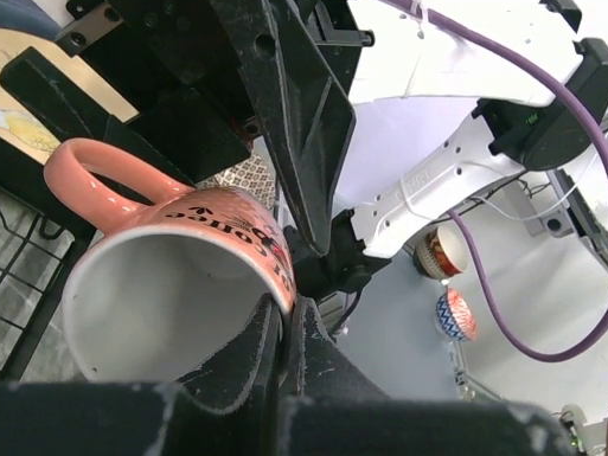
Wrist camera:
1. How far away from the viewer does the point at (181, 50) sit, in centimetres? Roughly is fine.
I'd say 20 centimetres.
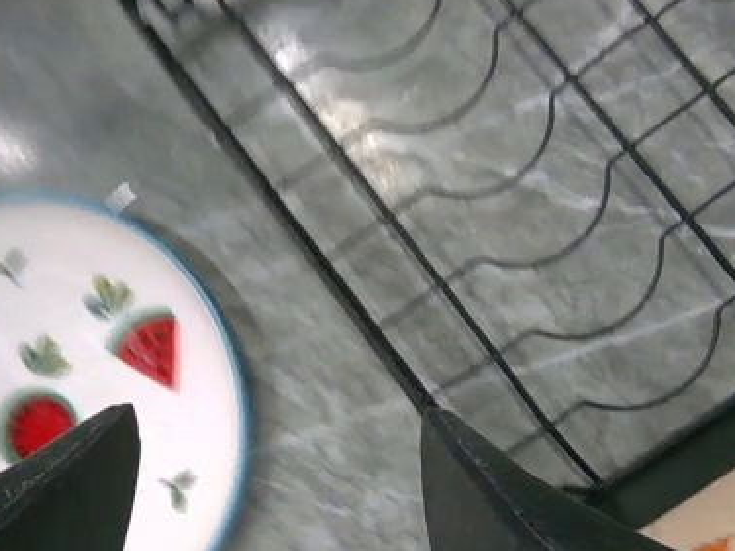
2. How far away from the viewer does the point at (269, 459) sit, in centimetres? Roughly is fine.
I'd say 34 centimetres.
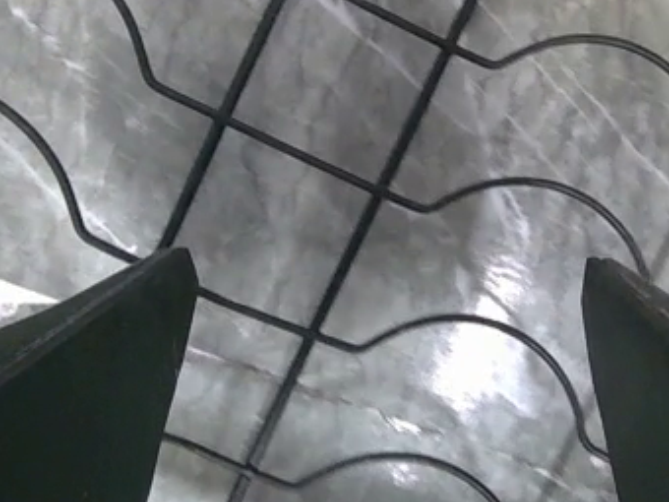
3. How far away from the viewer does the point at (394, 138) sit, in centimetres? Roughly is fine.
I'd say 19 centimetres.
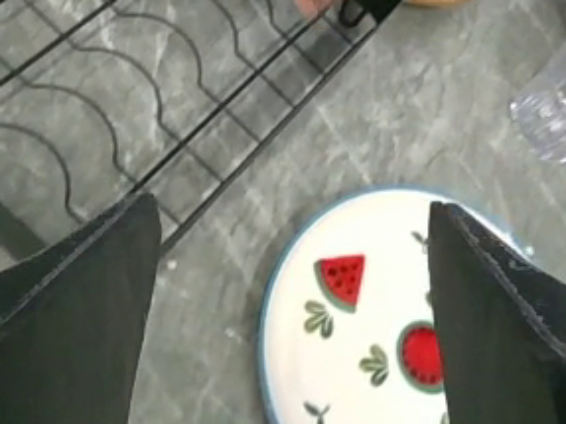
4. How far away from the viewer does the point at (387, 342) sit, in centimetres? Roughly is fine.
I'd say 45 centimetres.
